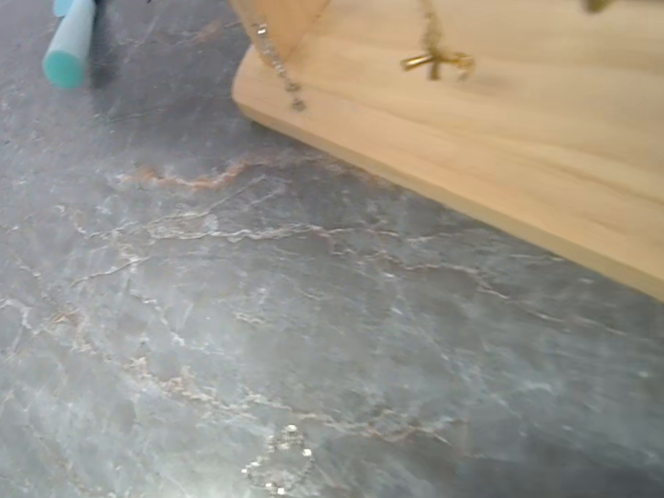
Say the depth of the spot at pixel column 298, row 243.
197 mm
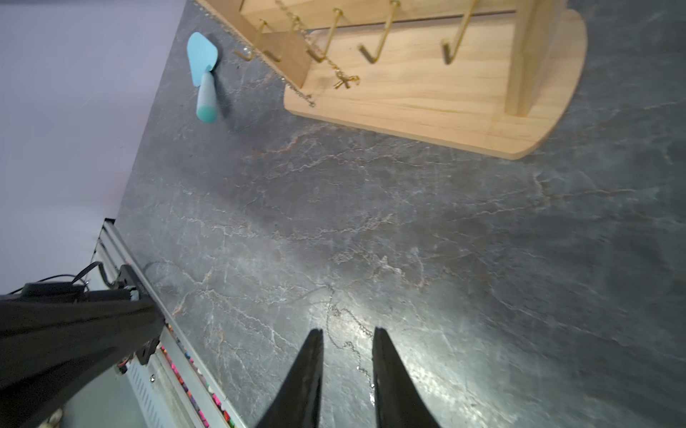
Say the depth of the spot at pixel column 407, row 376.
71 mm
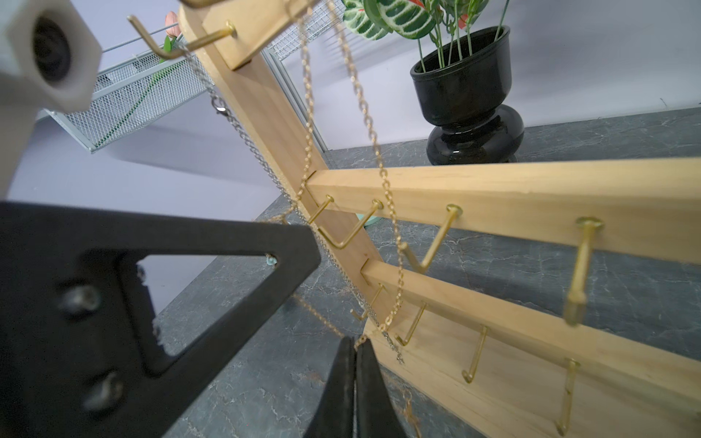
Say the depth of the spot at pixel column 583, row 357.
112 mm
